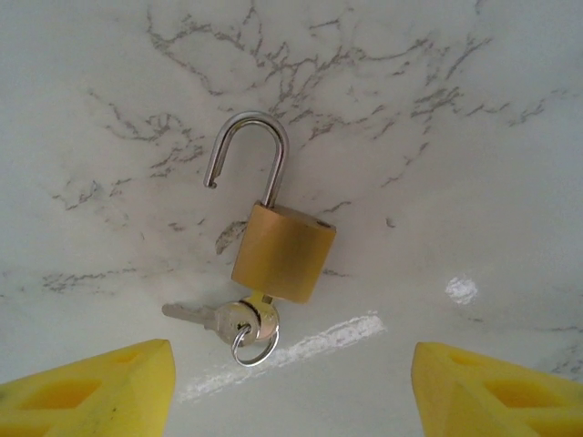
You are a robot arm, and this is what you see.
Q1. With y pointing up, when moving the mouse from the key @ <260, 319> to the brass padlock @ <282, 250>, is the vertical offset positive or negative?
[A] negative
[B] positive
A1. B

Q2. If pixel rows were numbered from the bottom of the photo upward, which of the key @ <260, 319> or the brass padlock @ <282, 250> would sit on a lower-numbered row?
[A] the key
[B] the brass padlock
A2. A

